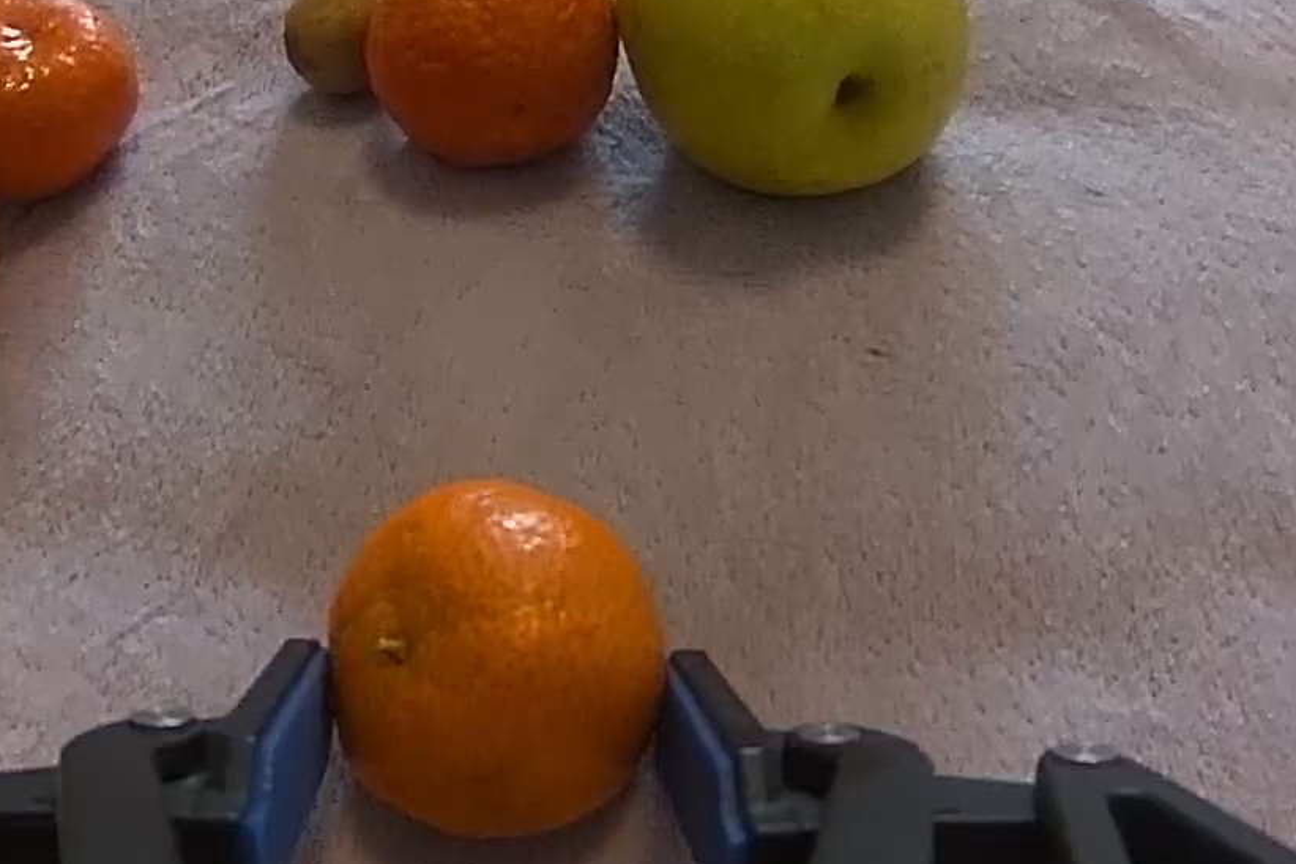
Is the width of the tangerine shorter than 1.8 cm? Return a boolean.
False
Seen from the wrist camera, is moving the green apple toward the tangerine a move to the right or to the left?
Left
To drag the tangerine across to the green apple, does it go up or down in the image?
Up
